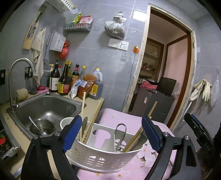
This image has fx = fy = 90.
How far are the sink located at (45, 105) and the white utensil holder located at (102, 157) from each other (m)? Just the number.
0.593

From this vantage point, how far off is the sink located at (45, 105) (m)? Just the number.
0.492

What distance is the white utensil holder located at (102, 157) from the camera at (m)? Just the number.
0.130

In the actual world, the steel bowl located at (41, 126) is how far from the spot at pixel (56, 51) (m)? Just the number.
0.629

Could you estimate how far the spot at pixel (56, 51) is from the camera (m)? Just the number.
0.586

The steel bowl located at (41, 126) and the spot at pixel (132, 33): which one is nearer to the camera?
steel bowl located at (41, 126)

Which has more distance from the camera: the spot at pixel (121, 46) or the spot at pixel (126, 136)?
spot at pixel (121, 46)

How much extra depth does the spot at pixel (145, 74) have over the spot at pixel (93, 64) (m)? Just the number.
1.228

